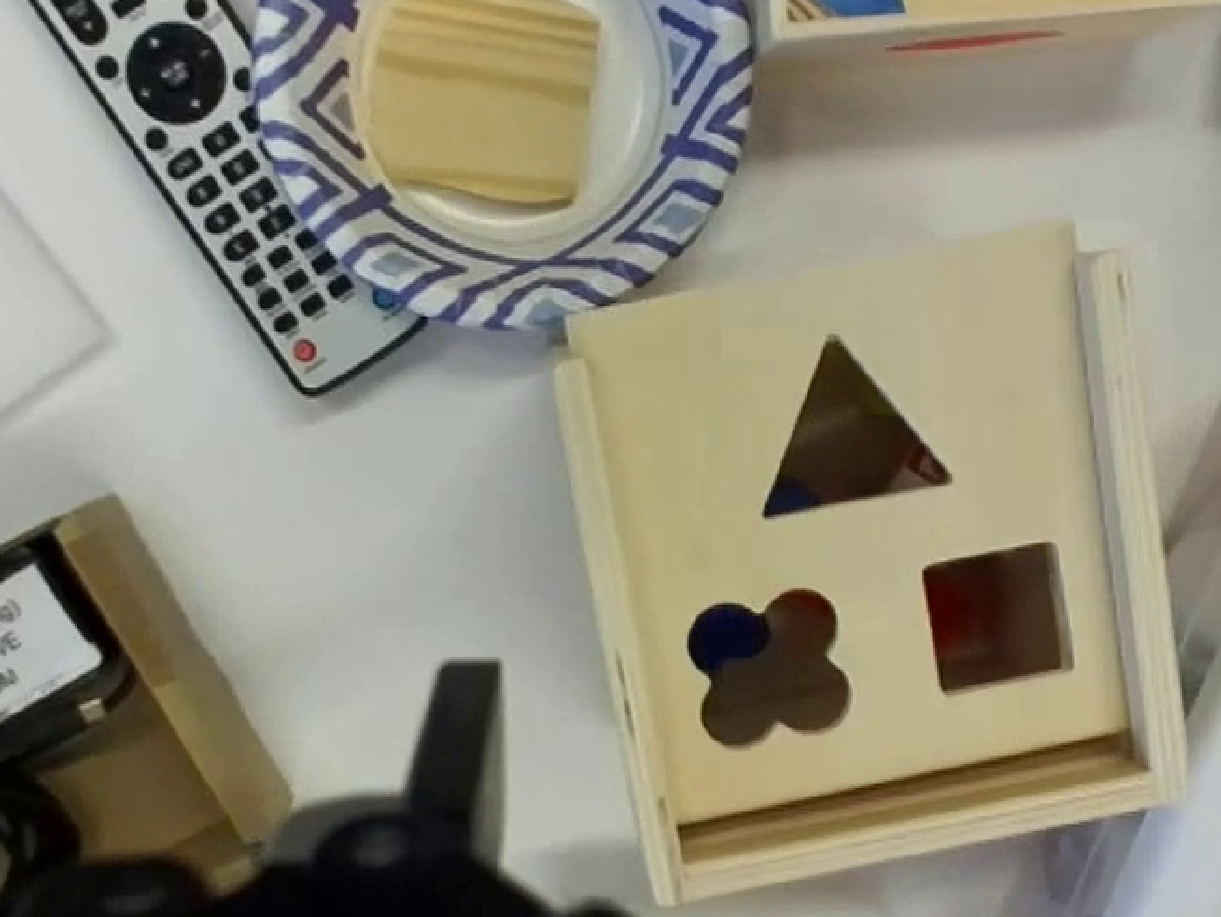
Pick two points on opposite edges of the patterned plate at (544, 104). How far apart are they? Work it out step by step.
Real size ≈ 14.6 cm
Edges: (258, 104), (749, 104)
Apparent size = 749 - 258 = 491 px
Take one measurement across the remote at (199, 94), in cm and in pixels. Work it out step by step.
Real size ≈ 4.6 cm
Edges: (128, 144), (251, 59)
Apparent size = √((251 - 128)² + (144 - 59)²) = 150 px
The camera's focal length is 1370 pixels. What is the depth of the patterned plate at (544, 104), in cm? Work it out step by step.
Depth = focal length × real size / apparent size = 1370 × 14.6 / 491 = 40.7 cm
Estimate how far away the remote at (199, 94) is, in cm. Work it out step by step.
Depth = focal length × real size / apparent size = 1370 × 4.6 / 150 = 42.0 cm
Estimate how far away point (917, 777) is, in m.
0.351
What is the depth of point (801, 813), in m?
0.343
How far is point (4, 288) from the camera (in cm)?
44.3
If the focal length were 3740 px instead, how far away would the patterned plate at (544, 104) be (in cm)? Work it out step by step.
Depth = focal length × real size / apparent size = 3740 × 14.6 / 491 = 111.2 cm
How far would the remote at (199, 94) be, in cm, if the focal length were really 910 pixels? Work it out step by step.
Depth = focal length × real size / apparent size = 910 × 4.6 / 150 = 27.9 cm
